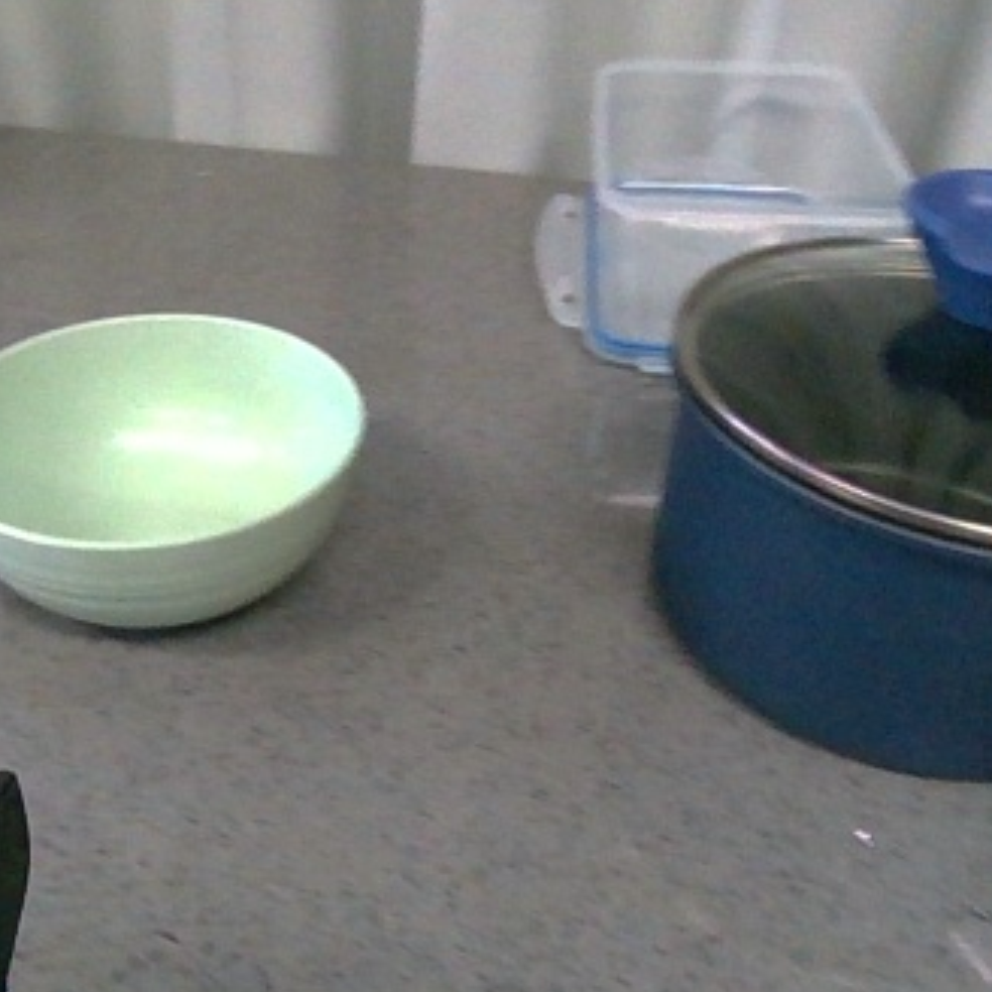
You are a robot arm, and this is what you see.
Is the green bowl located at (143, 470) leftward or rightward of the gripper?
left

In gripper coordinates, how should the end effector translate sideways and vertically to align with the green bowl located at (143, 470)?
left by 101mm, then down by 124mm

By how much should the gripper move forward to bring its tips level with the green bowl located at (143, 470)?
approximately 306mm

